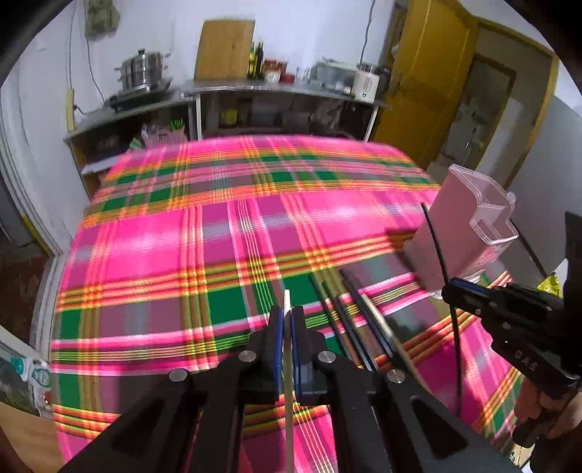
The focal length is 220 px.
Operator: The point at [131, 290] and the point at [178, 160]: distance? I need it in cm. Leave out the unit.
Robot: 28.0
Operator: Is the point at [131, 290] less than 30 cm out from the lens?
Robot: yes
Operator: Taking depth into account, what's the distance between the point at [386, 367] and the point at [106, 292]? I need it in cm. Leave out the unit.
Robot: 30.7
